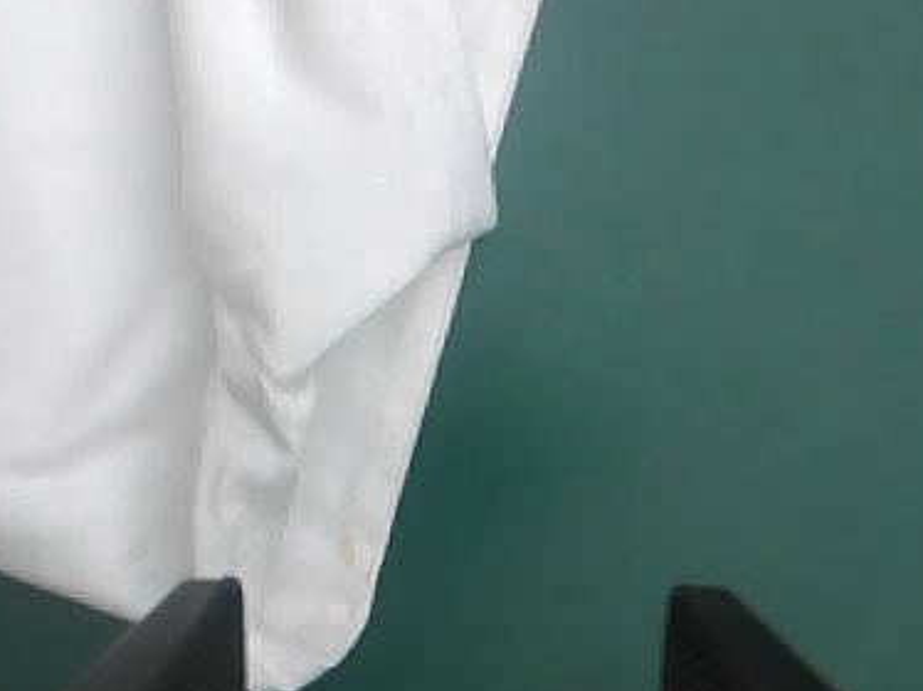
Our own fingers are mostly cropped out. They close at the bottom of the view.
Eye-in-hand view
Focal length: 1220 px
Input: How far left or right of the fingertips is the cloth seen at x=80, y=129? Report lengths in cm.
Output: left: 7.4 cm
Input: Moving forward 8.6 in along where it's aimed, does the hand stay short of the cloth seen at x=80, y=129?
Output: no
